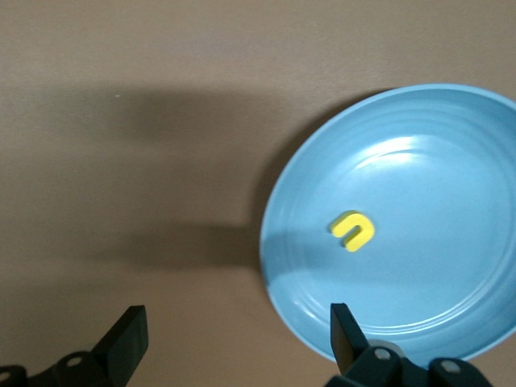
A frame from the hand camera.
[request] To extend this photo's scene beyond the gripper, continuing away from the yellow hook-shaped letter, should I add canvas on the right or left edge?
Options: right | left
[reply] left
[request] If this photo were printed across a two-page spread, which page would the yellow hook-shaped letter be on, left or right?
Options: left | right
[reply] right
